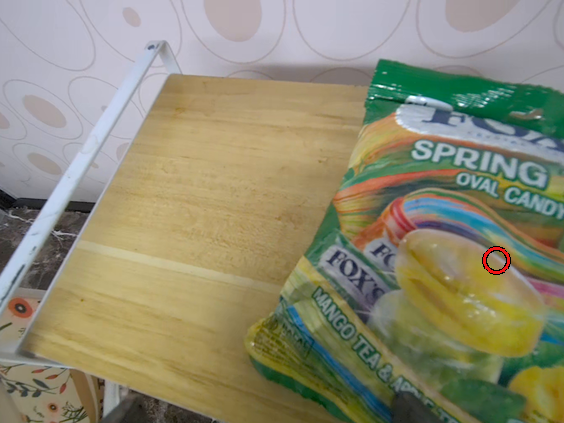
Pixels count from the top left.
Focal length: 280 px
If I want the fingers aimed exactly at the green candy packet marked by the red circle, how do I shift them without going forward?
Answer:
Right 0.077 m, up 0.043 m.
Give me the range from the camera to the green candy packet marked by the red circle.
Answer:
Approximately 0.093 m.
